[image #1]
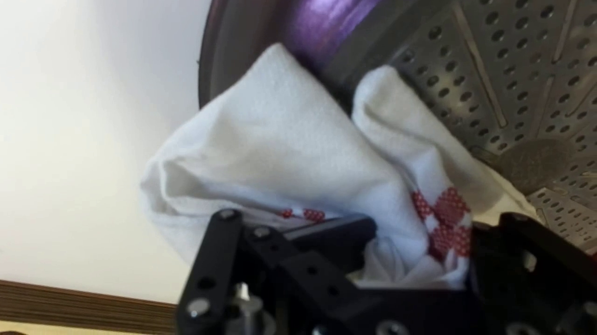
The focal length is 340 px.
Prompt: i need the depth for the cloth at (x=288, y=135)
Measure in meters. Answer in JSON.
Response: {"value_m": 0.130}

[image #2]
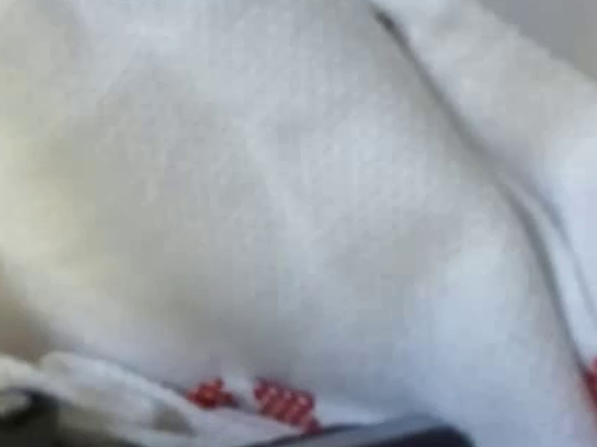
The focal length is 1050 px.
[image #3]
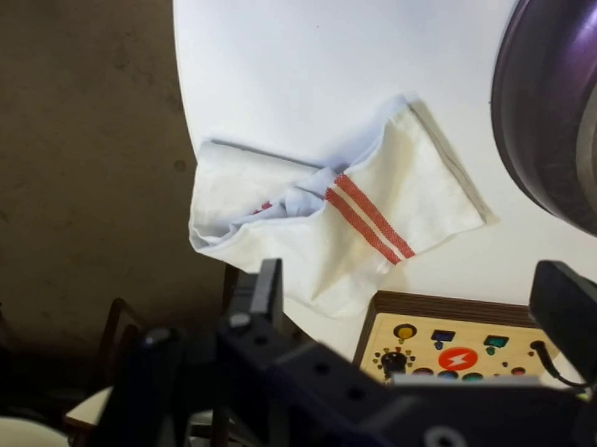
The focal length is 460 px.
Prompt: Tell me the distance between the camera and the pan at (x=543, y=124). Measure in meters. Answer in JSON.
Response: {"value_m": 0.271}

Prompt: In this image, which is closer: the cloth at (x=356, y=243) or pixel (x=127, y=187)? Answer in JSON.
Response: {"value": "cloth at (x=356, y=243)"}

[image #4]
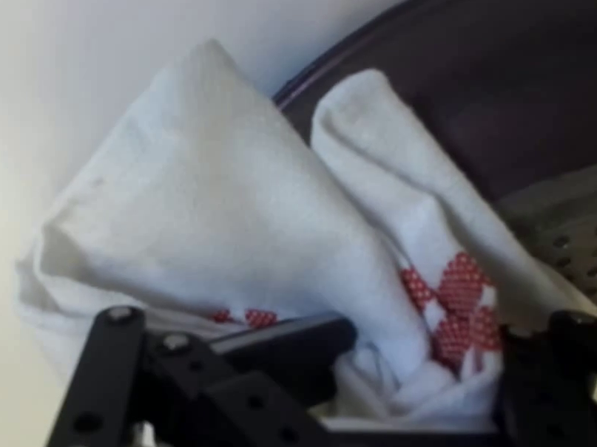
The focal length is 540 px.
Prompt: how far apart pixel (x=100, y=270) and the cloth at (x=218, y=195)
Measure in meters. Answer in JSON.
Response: {"value_m": 0.037}

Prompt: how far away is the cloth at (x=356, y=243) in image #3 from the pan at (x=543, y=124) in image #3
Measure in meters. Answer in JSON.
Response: {"value_m": 0.165}

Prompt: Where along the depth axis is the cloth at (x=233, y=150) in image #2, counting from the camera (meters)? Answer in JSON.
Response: {"value_m": 0.137}

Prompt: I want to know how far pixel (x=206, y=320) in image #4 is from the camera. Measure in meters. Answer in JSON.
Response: {"value_m": 0.138}

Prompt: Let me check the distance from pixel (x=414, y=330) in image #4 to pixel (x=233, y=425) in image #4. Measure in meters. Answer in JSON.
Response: {"value_m": 0.061}

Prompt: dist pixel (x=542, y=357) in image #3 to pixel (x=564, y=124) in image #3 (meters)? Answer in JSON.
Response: {"value_m": 0.276}

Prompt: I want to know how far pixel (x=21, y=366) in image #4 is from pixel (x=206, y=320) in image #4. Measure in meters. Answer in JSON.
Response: {"value_m": 0.133}

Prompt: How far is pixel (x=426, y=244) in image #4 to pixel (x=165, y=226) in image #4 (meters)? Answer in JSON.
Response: {"value_m": 0.064}

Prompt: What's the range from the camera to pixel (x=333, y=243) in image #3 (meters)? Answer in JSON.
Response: {"value_m": 0.352}

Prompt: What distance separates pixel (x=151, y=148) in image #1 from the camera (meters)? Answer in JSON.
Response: {"value_m": 0.189}

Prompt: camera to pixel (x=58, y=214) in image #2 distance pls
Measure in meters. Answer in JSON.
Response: {"value_m": 0.138}

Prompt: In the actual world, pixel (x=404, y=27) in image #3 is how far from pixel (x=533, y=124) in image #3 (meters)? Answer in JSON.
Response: {"value_m": 0.101}

